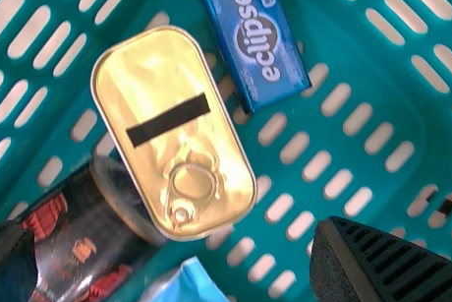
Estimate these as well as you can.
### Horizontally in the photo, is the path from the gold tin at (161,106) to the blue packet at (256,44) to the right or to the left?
right

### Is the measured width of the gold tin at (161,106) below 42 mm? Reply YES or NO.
NO

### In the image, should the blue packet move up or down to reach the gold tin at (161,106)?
down

